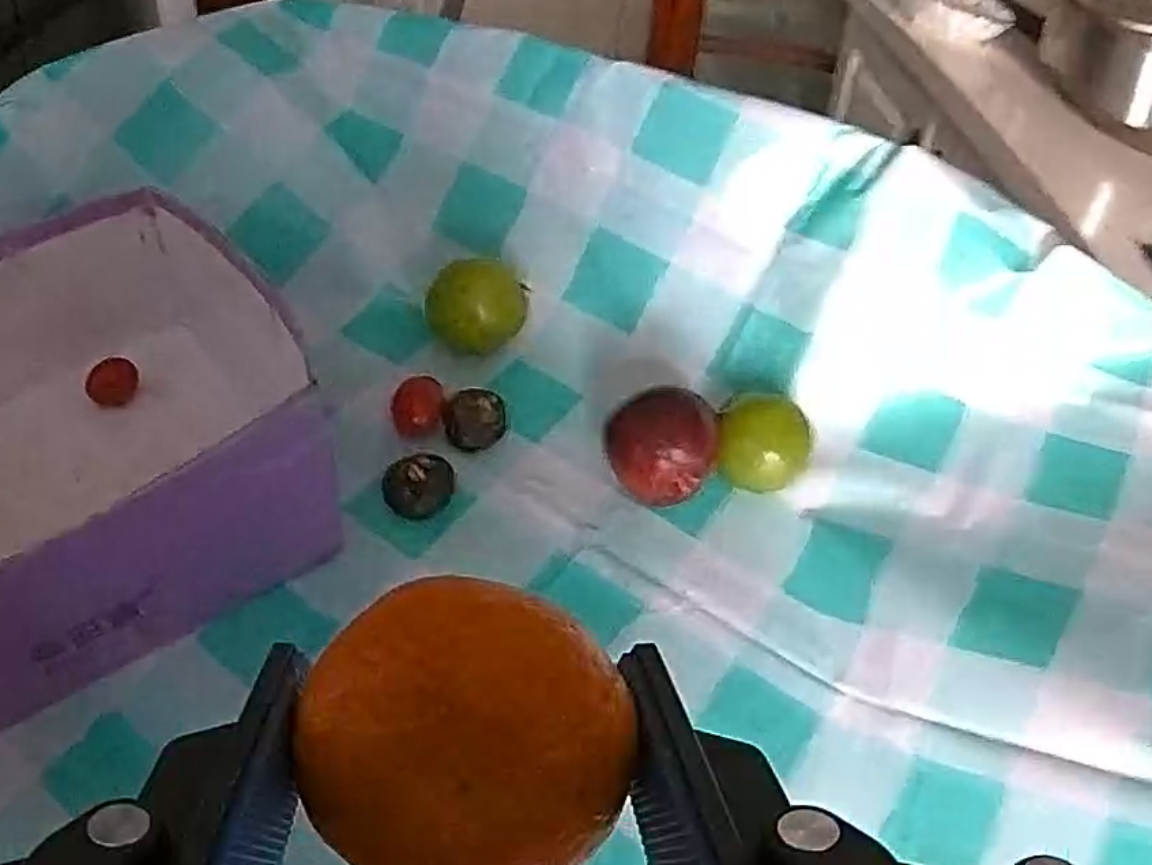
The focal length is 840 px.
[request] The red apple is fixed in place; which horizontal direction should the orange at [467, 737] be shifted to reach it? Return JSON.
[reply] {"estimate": "right"}
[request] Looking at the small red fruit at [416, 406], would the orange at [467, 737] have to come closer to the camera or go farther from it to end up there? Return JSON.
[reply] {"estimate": "farther"}
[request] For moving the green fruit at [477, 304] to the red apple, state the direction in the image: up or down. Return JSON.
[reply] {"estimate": "down"}
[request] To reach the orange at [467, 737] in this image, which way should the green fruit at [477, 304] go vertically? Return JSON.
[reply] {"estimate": "down"}
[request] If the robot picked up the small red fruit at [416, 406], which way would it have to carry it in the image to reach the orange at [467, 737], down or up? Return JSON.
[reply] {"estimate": "down"}
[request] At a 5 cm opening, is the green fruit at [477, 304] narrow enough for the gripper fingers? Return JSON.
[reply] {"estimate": false}
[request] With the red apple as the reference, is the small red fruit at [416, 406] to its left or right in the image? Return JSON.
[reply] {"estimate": "left"}
